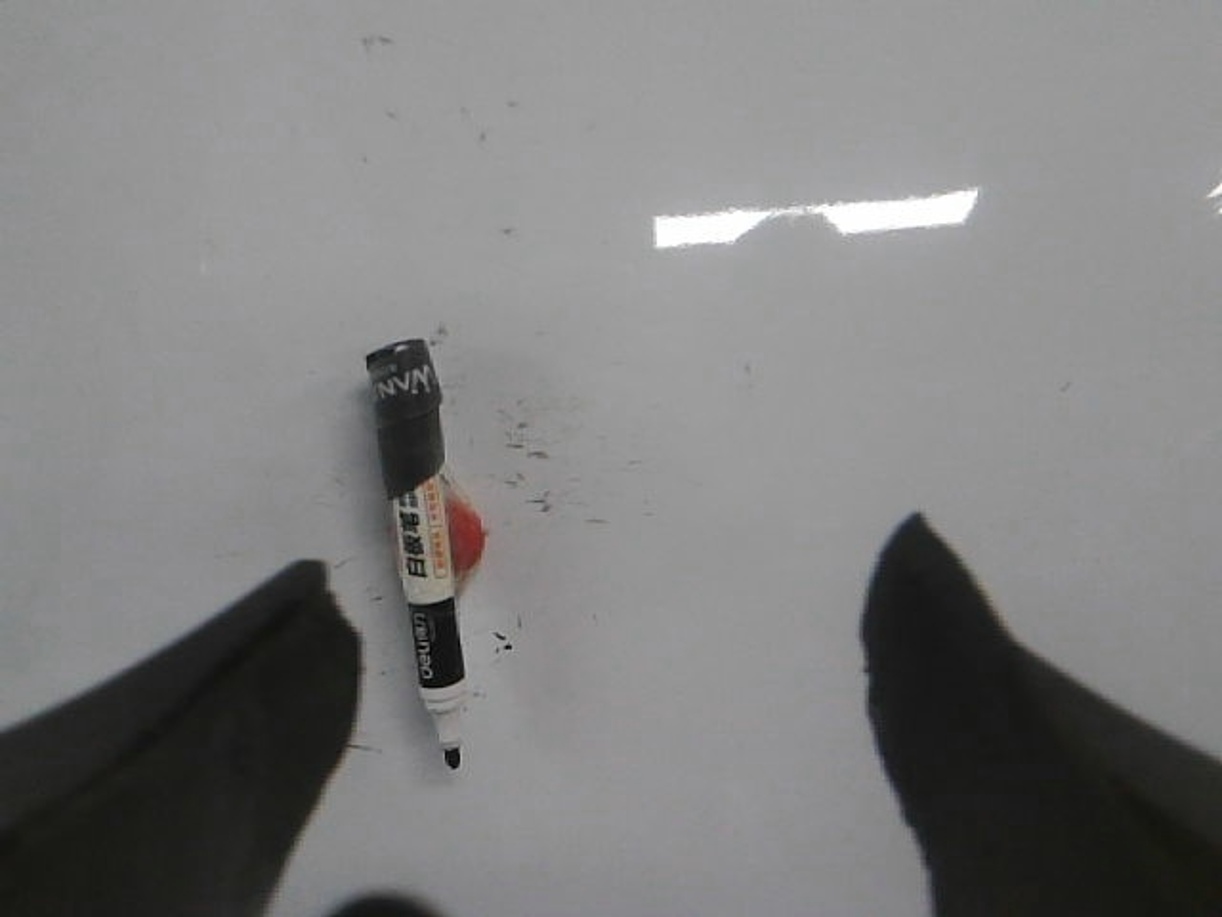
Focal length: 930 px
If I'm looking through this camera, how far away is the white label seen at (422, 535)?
It's 29.0 cm away.
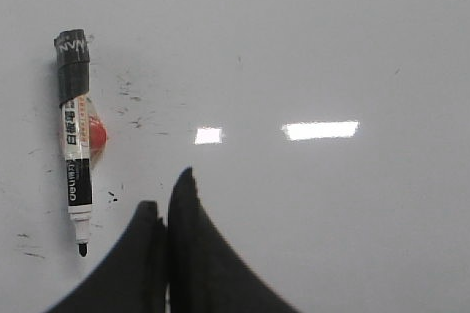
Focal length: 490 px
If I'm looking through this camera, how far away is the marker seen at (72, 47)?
It's 30.2 cm away.
